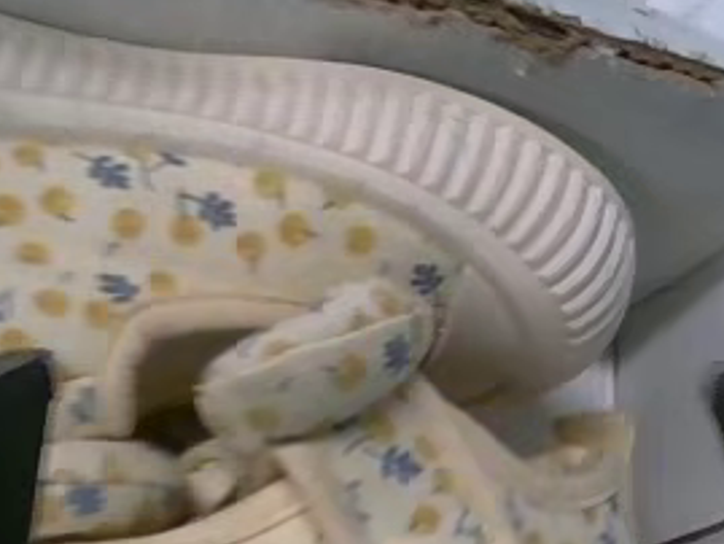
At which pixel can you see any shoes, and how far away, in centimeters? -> (133, 273), 15.7 centimetres
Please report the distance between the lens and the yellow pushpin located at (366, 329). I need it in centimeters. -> not visible
